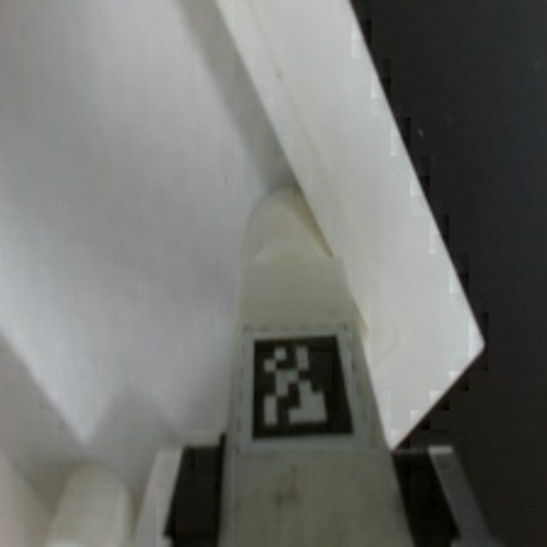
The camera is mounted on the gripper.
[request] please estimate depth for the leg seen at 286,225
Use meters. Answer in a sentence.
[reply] From the viewpoint of this photo, the leg seen at 286,225 is 0.13 m away.
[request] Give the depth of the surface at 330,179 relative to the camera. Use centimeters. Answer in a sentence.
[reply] The distance from the camera to the surface at 330,179 is 11 cm.
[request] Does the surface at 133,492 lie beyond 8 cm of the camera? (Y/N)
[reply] Y.
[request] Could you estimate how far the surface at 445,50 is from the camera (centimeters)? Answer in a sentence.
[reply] Measured from the camera, the surface at 445,50 is 13 cm away.
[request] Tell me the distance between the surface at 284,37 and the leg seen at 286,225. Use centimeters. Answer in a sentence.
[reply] Going straight from the surface at 284,37 to the leg seen at 286,225 covers 4 cm.
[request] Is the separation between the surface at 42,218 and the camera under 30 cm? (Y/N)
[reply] Y.
